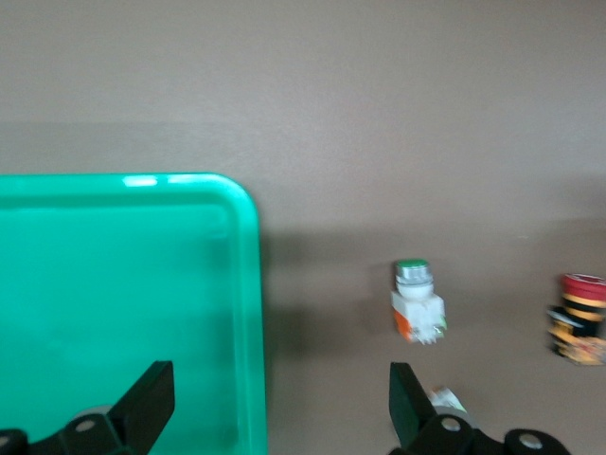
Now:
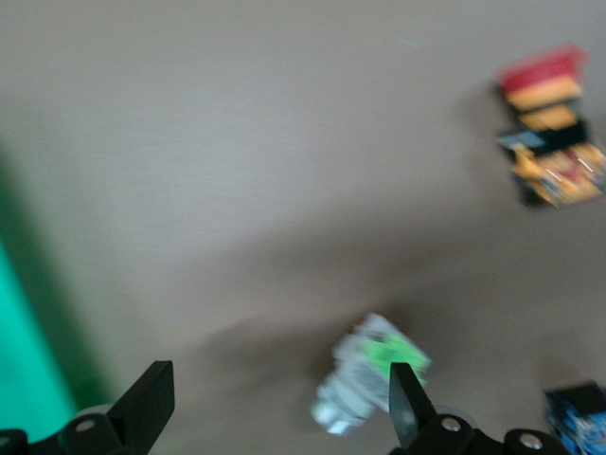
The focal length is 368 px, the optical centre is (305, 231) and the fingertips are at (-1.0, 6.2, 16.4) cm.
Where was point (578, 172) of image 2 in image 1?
[592, 348]
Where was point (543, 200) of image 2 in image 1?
[565, 355]
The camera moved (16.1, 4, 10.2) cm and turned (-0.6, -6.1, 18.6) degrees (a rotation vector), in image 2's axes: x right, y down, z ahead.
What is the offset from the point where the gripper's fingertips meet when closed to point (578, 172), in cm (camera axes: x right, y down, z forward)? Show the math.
In image 1: (592, 348)
Lens distortion: small
Without the rotation = (592, 348) rotated by (0.6, 6.1, -18.6) degrees = (685, 242)
Parallax in x = 685 - 578 = 107 px
Pixels from centre = 685 - 305 = 380 px
Depth = (focal length · move right - pixels from centre · move ahead) / parallax = (368 · 16.1 - 380 · 10.2) / 107 = (5924.8 - 3876) / 107 = 2048.8 / 107 = 19.1 cm
Right of the camera = (x - centre x) · depth / focal length = (578 - 305) · 19.1 / 368 = 14.2 cm
Down from the camera = (y - centre y) · depth / focal length = (172 - 231) · 19.1 / 368 = -3.1 cm
From the fingertips = (right, down, depth) - fingertips = (14.2, -3.1, 19.1) - (-1.0, 6.2, 16.4) = (15.2, -9.3, 2.7) cm
Between the fingers? no
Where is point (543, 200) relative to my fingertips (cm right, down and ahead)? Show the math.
In image 1: (565, 355)
Lens distortion: small
Without the rotation = (565, 355) rotated by (0.6, 6.1, -18.6) degrees = (656, 258)
Parallax in x = 656 - 543 = 113 px
Pixels from centre = 656 - 305 = 351 px
Depth = (focal length · move right - pixels from centre · move ahead) / parallax = (368 · 16.1 - 351 · 10.2) / 113 = (5924.8 - 3580.2) / 113 = 2344.6 / 113 = 20.7 cm
Right of the camera = (x - centre x) · depth / focal length = (543 - 305) · 20.7 / 368 = 13.4 cm
Down from the camera = (y - centre y) · depth / focal length = (200 - 231) · 20.7 / 368 = -1.7 cm
From the fingertips = (right, down, depth) - fingertips = (13.4, -1.7, 20.7) - (-1.0, 6.2, 16.4) = (14.4, -7.9, 4.3) cm
Between the fingers? no
